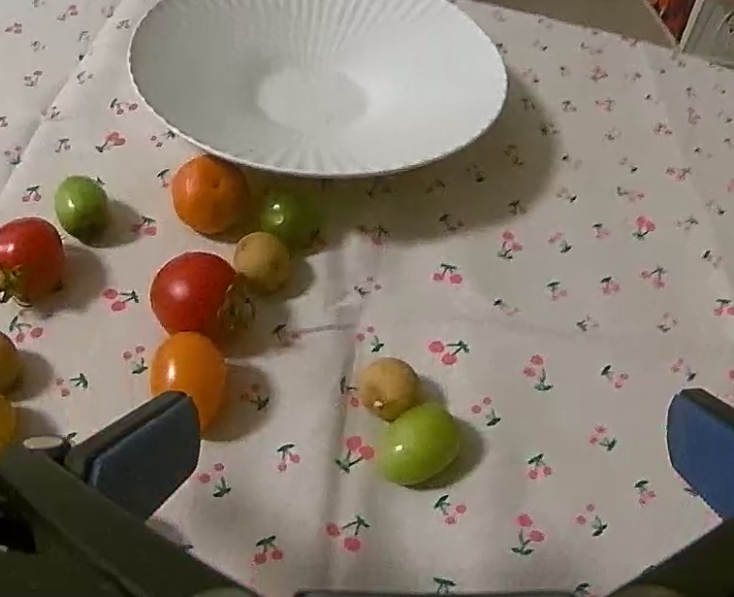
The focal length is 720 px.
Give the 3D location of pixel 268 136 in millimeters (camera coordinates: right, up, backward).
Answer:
(-53, 84, -370)

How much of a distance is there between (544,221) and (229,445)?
0.680 ft

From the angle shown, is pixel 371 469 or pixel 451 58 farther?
pixel 451 58

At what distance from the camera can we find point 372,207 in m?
0.371

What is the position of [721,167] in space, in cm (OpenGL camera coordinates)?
(23.6, 8.4, -43.3)

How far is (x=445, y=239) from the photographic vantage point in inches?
14.26

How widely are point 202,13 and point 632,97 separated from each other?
29.9 centimetres

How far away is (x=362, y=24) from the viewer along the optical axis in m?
0.436

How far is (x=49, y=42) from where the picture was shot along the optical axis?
1.400 ft

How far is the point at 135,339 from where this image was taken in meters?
0.302

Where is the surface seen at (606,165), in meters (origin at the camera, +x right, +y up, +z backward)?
(0.147, 0.081, -0.421)

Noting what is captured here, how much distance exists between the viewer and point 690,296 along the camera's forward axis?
13.98 inches

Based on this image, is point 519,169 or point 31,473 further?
point 519,169

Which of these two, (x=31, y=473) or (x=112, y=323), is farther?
(x=112, y=323)

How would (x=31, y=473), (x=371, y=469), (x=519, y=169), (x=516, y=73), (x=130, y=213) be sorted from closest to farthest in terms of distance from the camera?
(x=31, y=473), (x=371, y=469), (x=130, y=213), (x=519, y=169), (x=516, y=73)

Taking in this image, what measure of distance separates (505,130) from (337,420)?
0.227 m

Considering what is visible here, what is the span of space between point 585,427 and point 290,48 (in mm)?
284

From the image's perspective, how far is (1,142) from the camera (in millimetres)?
363

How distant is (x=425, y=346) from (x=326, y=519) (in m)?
0.095

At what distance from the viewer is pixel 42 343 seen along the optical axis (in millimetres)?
294

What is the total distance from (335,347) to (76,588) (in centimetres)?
25.6

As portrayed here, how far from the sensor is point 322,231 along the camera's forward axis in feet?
1.162

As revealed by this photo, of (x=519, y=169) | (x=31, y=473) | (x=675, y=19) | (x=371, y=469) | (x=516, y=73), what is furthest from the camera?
(x=675, y=19)
